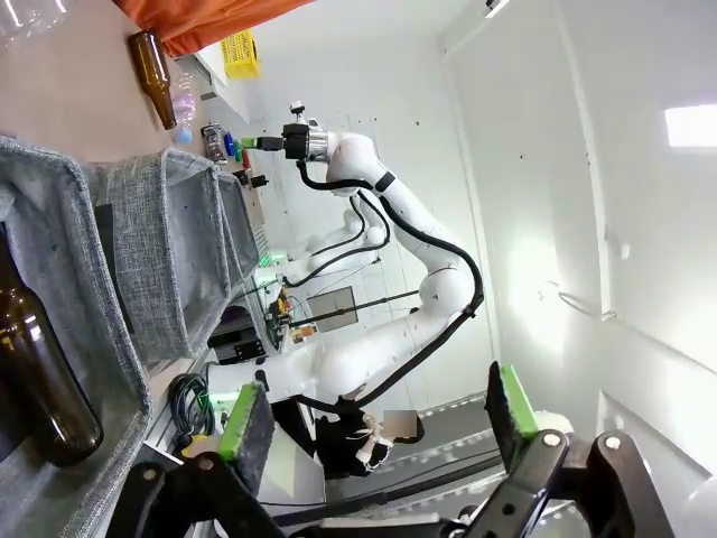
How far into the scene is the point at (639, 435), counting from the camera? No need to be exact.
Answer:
6 ft.
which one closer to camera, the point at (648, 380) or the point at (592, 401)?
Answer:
The point at (648, 380).
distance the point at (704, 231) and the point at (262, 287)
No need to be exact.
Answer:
7 ft.
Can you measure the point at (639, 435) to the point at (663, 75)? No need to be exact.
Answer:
7 ft.
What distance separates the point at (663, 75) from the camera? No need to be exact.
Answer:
4 ft.
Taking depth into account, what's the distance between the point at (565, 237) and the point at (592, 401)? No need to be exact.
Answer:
4 ft.
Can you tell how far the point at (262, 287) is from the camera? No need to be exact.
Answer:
7 ft.
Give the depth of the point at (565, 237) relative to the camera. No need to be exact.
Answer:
8 ft.
